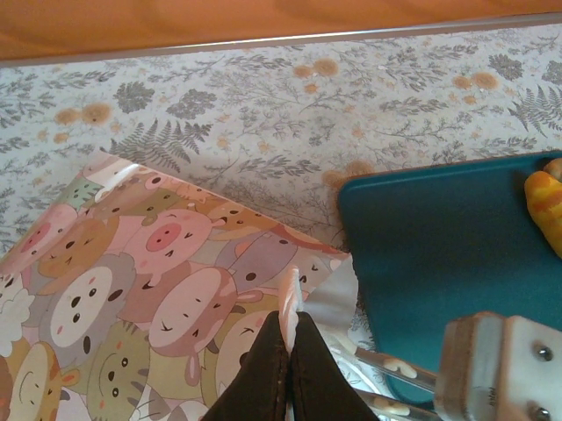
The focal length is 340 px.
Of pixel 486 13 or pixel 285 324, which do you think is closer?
pixel 285 324

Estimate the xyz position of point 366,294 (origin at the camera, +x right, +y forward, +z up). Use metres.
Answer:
(0.096, 0.385, -0.095)

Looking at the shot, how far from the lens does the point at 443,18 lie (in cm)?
62.8

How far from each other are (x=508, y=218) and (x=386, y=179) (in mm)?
161

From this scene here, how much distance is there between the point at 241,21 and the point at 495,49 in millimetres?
440

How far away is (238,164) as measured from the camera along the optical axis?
46.2cm

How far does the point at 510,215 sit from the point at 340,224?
0.728 ft

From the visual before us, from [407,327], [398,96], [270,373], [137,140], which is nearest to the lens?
[270,373]

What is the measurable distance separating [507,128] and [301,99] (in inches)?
12.30

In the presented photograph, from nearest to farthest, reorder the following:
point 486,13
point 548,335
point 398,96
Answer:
point 548,335, point 398,96, point 486,13

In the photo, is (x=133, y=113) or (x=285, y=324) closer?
(x=285, y=324)

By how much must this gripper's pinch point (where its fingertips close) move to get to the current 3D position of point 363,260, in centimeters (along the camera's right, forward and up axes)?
(9.5, 30.7, -2.7)

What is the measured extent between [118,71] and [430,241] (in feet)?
1.701

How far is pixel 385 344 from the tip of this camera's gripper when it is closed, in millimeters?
308

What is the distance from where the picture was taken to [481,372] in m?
0.117

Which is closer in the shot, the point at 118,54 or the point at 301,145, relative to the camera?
the point at 301,145

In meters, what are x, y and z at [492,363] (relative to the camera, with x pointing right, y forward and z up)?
(0.073, 0.118, -0.054)

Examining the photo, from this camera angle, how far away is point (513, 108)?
52.8 centimetres

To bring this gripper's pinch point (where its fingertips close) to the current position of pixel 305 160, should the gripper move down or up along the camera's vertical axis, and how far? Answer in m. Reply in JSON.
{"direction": "up", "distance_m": 0.101}

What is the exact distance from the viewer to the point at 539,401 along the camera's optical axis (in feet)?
0.360

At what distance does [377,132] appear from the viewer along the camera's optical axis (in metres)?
0.496

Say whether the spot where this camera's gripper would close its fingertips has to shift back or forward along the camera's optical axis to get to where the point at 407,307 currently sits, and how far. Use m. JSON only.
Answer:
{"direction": "forward", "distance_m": 0.285}

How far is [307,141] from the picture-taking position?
0.483 m

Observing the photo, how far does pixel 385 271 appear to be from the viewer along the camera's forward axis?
0.398m

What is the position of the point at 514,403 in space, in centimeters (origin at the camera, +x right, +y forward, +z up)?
(7.5, 10.9, -6.3)

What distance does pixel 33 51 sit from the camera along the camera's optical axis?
1.800 ft

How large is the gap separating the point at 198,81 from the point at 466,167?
1.351 feet
